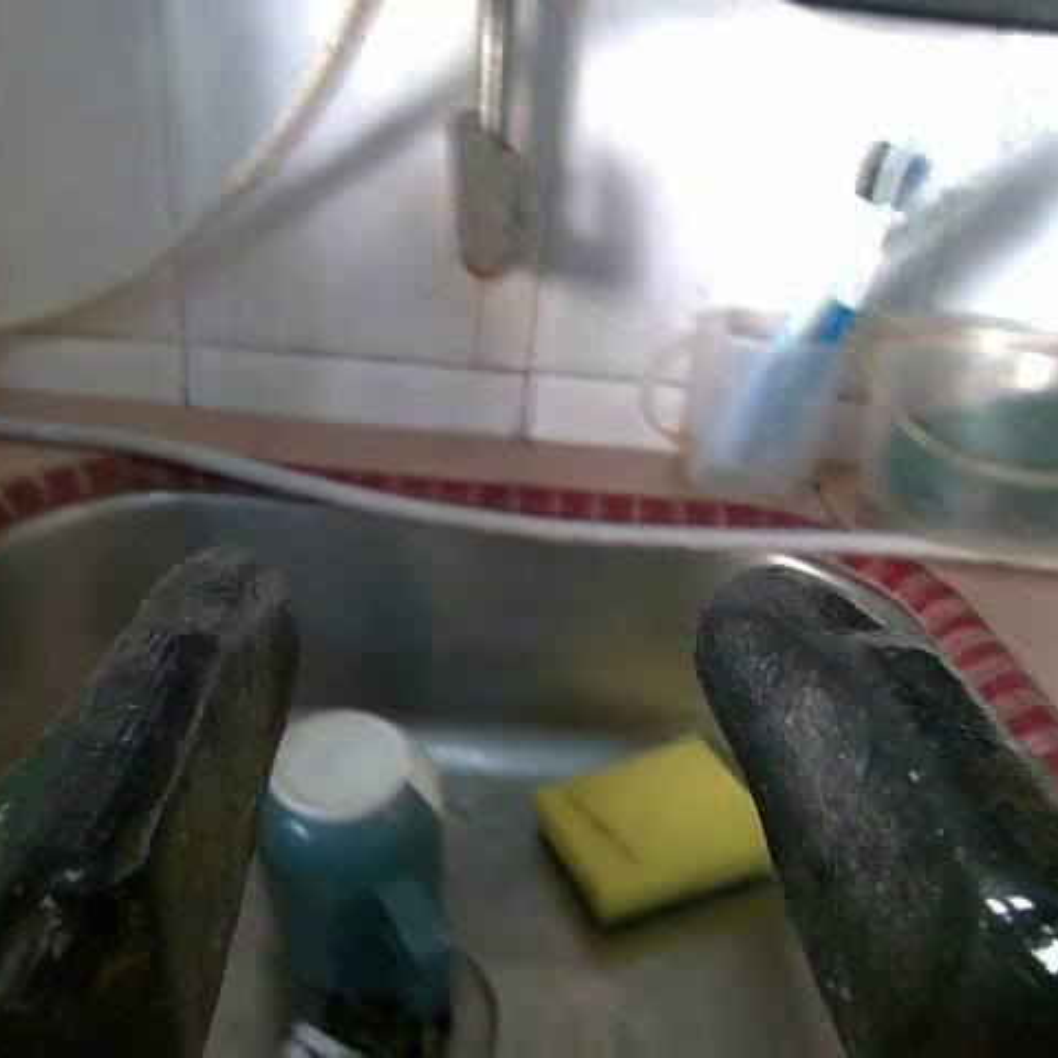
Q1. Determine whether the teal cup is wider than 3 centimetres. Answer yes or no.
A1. Yes.

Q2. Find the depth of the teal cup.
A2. 32.2 centimetres.

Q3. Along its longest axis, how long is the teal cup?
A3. 11.3 centimetres.

